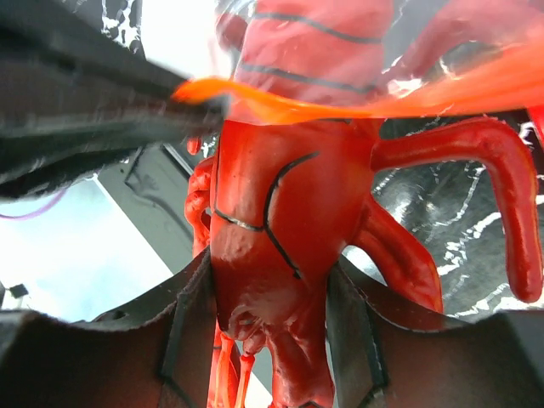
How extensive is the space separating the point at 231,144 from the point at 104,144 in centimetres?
4.8

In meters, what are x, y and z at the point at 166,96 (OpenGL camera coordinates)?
(-0.035, 0.035, -0.106)

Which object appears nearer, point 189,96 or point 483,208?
point 189,96

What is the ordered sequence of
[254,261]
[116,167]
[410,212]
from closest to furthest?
1. [254,261]
2. [410,212]
3. [116,167]

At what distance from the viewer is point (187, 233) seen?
16.22 inches

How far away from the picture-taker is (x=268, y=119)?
3.62 inches

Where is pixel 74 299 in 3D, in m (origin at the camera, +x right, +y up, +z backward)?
(-0.359, -0.164, -0.589)

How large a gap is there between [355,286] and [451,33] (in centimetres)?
6.9

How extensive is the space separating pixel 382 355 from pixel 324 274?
1.95 inches

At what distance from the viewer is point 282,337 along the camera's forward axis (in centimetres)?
11.9

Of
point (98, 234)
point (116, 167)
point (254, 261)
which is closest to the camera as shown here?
point (254, 261)

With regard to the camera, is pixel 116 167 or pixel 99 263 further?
pixel 99 263

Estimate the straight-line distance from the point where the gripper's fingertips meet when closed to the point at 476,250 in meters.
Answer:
0.199

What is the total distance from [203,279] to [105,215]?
448mm

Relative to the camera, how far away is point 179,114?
109 millimetres

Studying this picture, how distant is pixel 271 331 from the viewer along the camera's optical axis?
0.118 meters

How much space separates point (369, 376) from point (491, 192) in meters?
0.237

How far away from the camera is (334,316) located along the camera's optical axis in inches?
4.15

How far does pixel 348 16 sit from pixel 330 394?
0.122 m

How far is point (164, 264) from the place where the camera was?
446mm

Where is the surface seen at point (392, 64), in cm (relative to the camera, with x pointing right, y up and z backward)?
(3.1, 3.8, -8.7)

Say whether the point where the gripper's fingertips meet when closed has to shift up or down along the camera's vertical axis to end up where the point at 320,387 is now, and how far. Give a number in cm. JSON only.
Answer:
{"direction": "down", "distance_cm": 4.5}

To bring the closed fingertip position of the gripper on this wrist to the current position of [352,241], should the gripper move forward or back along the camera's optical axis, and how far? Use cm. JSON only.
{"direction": "back", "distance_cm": 3.9}

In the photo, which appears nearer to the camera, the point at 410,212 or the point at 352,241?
the point at 352,241

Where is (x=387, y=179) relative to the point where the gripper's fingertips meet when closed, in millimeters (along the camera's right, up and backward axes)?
(98, 43, -136)

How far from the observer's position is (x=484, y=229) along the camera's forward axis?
258 mm

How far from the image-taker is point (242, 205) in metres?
0.100
